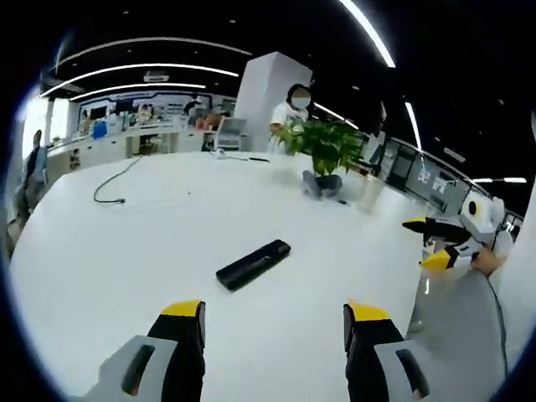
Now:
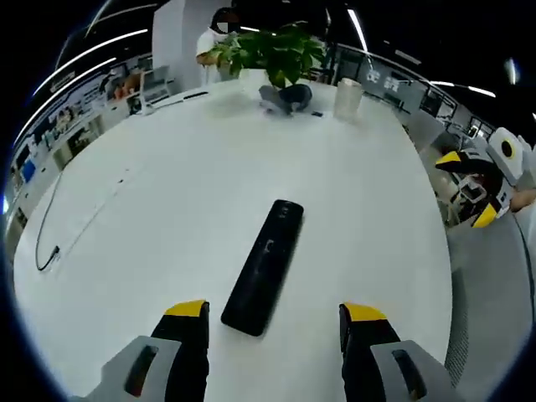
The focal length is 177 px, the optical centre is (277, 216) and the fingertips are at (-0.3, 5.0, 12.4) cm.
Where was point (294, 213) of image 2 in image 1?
[284, 248]
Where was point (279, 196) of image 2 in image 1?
[281, 239]
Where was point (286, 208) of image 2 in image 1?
[281, 245]
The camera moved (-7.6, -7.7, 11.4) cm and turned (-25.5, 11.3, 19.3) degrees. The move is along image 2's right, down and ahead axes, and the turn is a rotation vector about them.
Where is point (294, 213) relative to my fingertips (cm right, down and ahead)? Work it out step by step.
Same point in image 1: (284, 248)
Lens distortion: small
With the camera's turn undone = (284, 248) rotated by (25.5, -11.3, -19.3) degrees = (246, 171)
Disparity in x = 246 - 294 = -48 px
Pixels from centre = 246 - 277 = -31 px
Depth = (focal length × move right - pixels from centre × move ahead) / disparity = (177 × (-7.6) - (-31) × 11.4) / (-48) = (-1345.2 - (-353.4)) / (-48) = -991.8 / (-48) = 20.7 cm
Right of the camera = (x - centre x) × depth / focal length = (294 - 277) × 20.7 / 177 = 2.0 cm
Down from the camera = (y - centre y) × depth / focal length = (213 - 216) × 20.7 / 177 = -0.4 cm
Offset = (right, down, depth) - fingertips = (2.0, -0.4, 20.7) - (-0.3, 5.0, 12.4) = (2.3, -5.4, 8.3) cm
Between the fingers? no
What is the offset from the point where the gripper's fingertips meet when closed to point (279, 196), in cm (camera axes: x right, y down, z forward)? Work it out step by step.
Same point in image 1: (281, 239)
Lens distortion: small
With the camera's turn undone = (281, 239) rotated by (25.5, -11.3, -19.3) degrees = (239, 163)
Disparity in x = 239 - 279 = -40 px
Pixels from centre = 239 - 277 = -38 px
Depth = (focal length × move right - pixels from centre × move ahead) / disparity = (177 × (-7.6) - (-38) × 11.4) / (-40) = (-1345.2 - (-433.2)) / (-40) = -912 / (-40) = 22.8 cm
Right of the camera = (x - centre x) × depth / focal length = (279 - 277) × 22.8 / 177 = 0.3 cm
Down from the camera = (y - centre y) × depth / focal length = (196 - 216) × 22.8 / 177 = -2.6 cm
Offset = (right, down, depth) - fingertips = (0.3, -2.6, 22.8) - (-0.3, 5.0, 12.4) = (0.6, -7.6, 10.4) cm
Between the fingers? no
